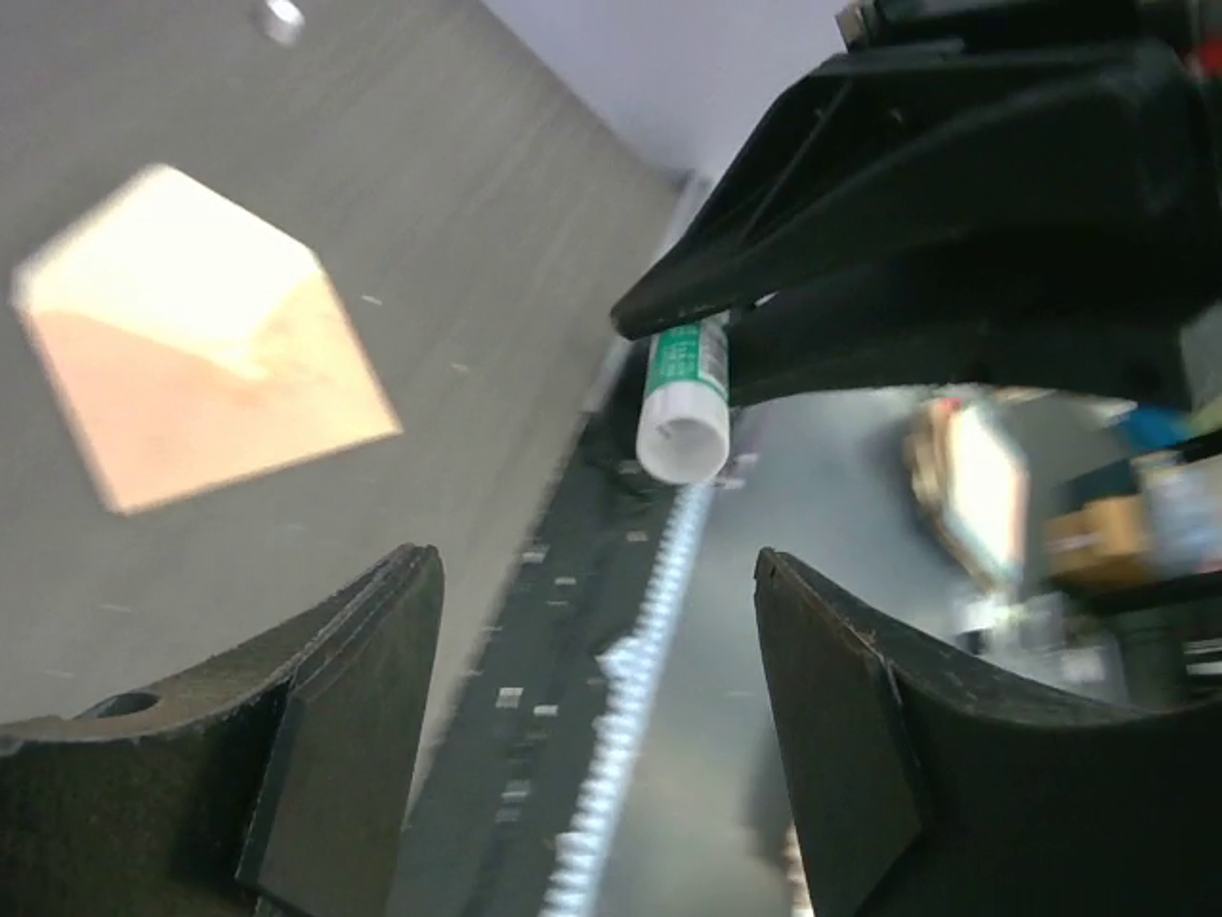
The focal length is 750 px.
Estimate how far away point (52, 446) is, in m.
0.353
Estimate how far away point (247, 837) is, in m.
0.067
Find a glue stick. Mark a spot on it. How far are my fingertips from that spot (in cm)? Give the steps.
Where the fingertips would meet: at (595, 554), depth: about 14.9 cm
Glue stick: at (684, 411), depth: about 15.4 cm
Forward = object depth - fingertip depth = 15.4 - 14.9 = 0.5 cm
Right of the fingertips: about 1.8 cm
Down from the fingertips: about -2.9 cm
Total distance = sqrt(forward^2 + right^2 + down^2) = sqrt(0.5^2 + 1.8^2 + (-2.9)^2) = 3.4 cm
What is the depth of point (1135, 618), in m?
3.332
